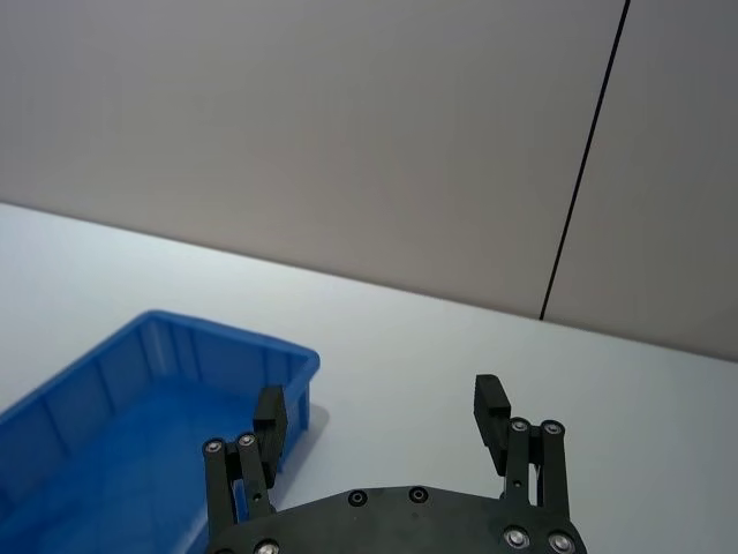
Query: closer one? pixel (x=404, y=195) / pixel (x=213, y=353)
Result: Pixel (x=213, y=353).
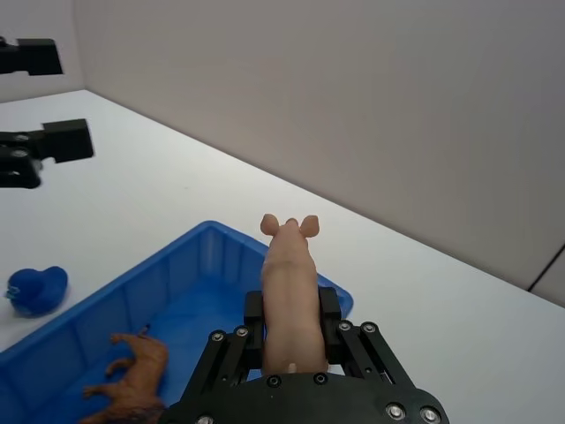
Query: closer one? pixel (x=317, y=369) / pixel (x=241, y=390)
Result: Pixel (x=241, y=390).
